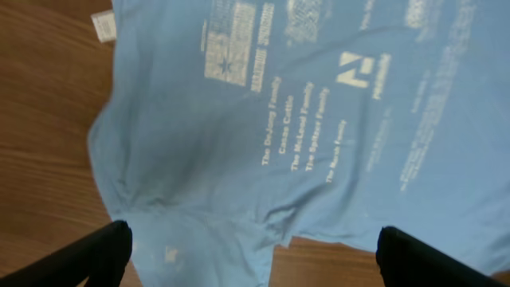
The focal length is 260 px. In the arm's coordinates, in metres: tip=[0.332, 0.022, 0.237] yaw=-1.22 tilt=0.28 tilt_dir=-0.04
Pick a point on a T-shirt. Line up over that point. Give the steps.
T-shirt: pixel (304, 119)
Where the gripper would land: (234, 133)
Offset right in the picture: about 0.089 m
Offset up in the picture: about 0.017 m
Picture right, in the arm's axes = (cos(yaw), sin(yaw)) = (cos(-1.22), sin(-1.22)) = (0.344, -0.939)
Picture up, in the arm's axes = (-sin(yaw), cos(yaw)) = (0.939, 0.344)
Move = offset right * picture right + offset up * picture up = 0.089 * (0.344, -0.939) + 0.017 * (0.939, 0.344) = (0.047, -0.078) m
Target = tip + move = (0.332, 0.022) + (0.047, -0.078) = (0.379, -0.056) m
Length of the move = sqrt(0.047^2 + (-0.078)^2) = 0.091 m
Lined up already (within 0.02 m)? 0.091 >= 0.02, so no
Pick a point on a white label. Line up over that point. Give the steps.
White label: pixel (103, 19)
Where the gripper would land: (234, 133)
Offset right in the picture: about -0.146 m
Offset up in the picture: about 0.131 m
Picture right, in the arm's axes = (cos(yaw), sin(yaw)) = (cos(-1.22), sin(-1.22)) = (0.344, -0.939)
Picture up, in the arm's axes = (-sin(yaw), cos(yaw)) = (0.939, 0.344)
Move = offset right * picture right + offset up * picture up = -0.146 * (0.344, -0.939) + 0.131 * (0.939, 0.344) = (0.073, 0.182) m
Target = tip + move = (0.332, 0.022) + (0.073, 0.182) = (0.405, 0.204) m
Length of the move = sqrt(0.073^2 + 0.182^2) = 0.196 m
Lined up already (within 0.02 m)? 0.196 >= 0.02, so no
